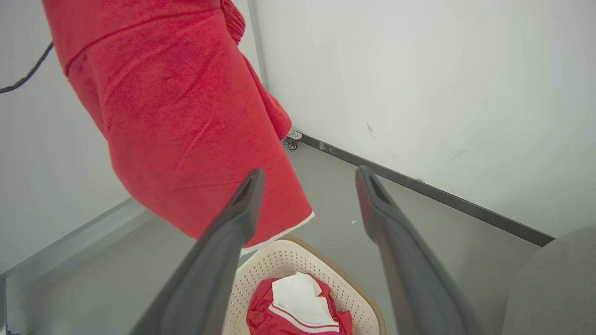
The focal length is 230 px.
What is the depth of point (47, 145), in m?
0.58
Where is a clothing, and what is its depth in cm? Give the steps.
Position in the image: (292, 310)
Edge pixels: (249, 304), (334, 304)
Apparent size = 334 - 249 = 85 px
Real size: about 18.9 cm
Depth = focal length * real size / apparent size = 230 * 18.9 / 85 = 51.1 cm
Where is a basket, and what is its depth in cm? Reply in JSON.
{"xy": [288, 257], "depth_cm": 53.7}
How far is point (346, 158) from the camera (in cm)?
93.7
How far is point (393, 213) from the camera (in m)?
0.08
